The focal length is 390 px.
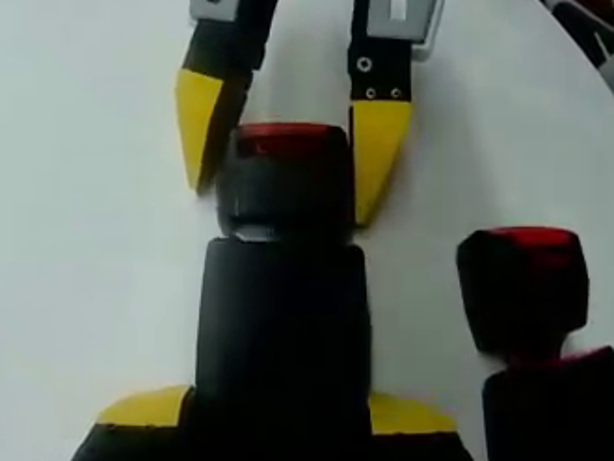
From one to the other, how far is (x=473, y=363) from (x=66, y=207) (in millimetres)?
182

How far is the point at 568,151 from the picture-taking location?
0.20 m

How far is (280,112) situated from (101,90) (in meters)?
0.10

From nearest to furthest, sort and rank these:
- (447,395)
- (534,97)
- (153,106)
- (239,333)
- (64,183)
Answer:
(239,333), (447,395), (64,183), (153,106), (534,97)

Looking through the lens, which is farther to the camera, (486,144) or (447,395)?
(486,144)

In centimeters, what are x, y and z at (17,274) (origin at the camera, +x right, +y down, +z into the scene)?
(-12.0, 2.0, 13.3)

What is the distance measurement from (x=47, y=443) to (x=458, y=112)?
0.816 ft

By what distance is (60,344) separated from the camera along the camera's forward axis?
4.85 inches

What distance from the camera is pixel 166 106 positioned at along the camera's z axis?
0.18 metres

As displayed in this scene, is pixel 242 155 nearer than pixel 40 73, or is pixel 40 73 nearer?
pixel 242 155

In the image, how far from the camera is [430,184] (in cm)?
17.7

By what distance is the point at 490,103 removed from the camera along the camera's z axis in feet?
0.70

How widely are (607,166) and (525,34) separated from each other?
14.2 cm

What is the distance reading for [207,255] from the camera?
0.416ft

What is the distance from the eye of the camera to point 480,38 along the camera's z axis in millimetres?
253

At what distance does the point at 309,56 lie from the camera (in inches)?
8.45

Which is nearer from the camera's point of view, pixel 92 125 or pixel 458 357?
pixel 458 357

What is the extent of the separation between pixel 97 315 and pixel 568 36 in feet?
1.41

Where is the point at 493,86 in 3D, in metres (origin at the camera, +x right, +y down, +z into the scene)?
(0.123, -0.090, 0.223)

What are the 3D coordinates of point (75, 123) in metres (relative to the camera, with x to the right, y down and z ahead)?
(-0.120, -0.055, 0.175)

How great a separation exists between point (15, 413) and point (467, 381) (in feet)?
0.56

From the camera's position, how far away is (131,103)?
0.18 metres

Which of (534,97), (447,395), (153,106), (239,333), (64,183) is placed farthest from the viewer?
(534,97)
